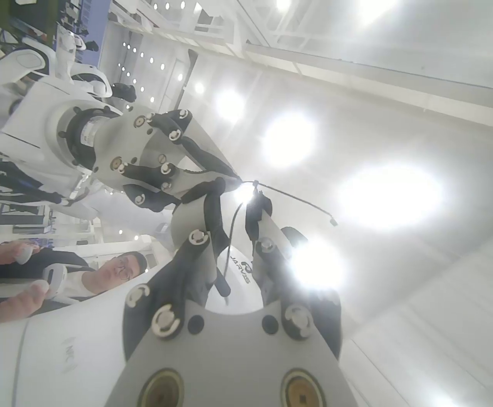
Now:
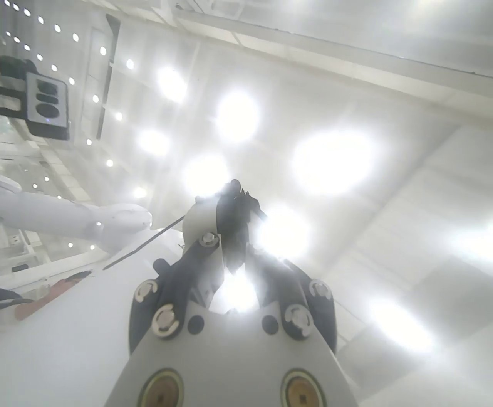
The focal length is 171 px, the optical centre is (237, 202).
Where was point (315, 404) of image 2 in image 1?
on the gripper
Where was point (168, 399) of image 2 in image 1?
on the gripper
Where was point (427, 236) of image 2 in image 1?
out of view
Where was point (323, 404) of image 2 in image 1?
on the gripper
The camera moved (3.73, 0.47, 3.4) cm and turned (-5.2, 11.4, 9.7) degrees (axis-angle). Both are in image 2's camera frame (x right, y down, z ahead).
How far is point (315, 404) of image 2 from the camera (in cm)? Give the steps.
In image 1: it moves with the camera, so can't triangulate
Depth by eye ~ 4.6 cm
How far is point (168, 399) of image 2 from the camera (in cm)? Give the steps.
In image 1: it moves with the camera, so can't triangulate
Depth by eye ~ 4.6 cm
